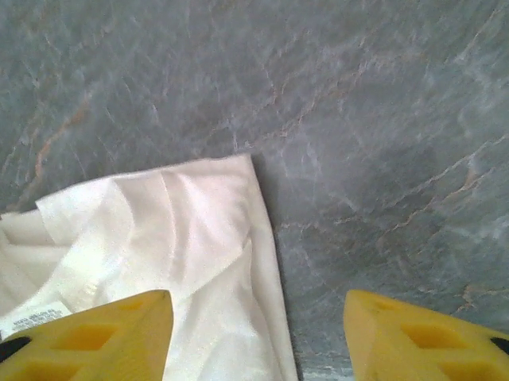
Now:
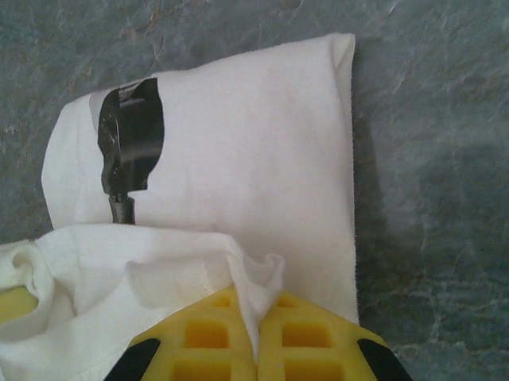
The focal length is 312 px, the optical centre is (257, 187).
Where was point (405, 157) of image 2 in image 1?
[199, 53]
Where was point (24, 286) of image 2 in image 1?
out of view
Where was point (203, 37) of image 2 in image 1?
[77, 20]
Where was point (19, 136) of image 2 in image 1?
out of view
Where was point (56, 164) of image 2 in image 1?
out of view
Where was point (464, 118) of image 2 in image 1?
[219, 22]
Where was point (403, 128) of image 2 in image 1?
[195, 37]
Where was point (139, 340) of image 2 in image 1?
on the gripper
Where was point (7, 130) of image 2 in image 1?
out of view
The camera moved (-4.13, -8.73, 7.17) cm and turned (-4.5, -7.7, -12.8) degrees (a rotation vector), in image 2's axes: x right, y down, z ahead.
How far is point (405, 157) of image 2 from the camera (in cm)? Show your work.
In image 1: (199, 53)
Lens distortion: small
Corrected for the turn = (199, 53) rotated by (4.5, 7.7, 12.8) degrees = (274, 19)
Disparity in y = 19 - 157 = -138 px
Pixels from centre = 19 - 187 = -168 px
Depth = (focal length × move down - pixels from centre × move ahead) / disparity = (312 × (-8.73) - (-168) × 7.17) / (-138) = (-2723.76 - (-1204.56)) / (-138) = -1519.2 / (-138) = 11.0 cm
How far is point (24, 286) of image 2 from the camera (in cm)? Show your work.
In image 1: out of view, so can't triangulate
Estimated depth ≈ 17.7 cm
